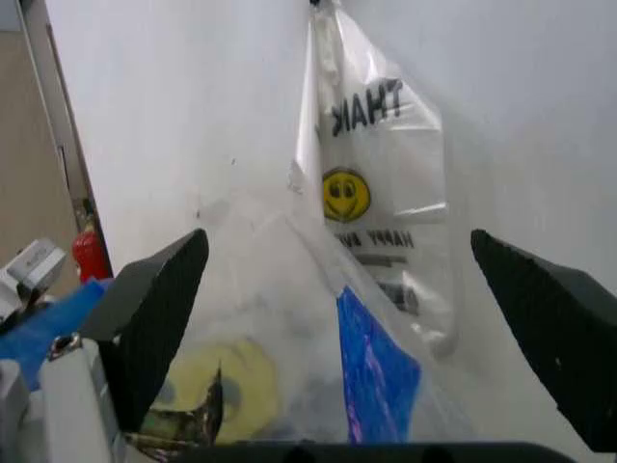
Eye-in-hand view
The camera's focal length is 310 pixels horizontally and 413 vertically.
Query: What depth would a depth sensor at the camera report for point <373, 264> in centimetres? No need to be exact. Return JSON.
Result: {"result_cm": 48}
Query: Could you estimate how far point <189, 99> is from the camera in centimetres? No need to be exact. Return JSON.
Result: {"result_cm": 63}
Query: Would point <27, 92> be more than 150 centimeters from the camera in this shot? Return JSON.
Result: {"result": true}
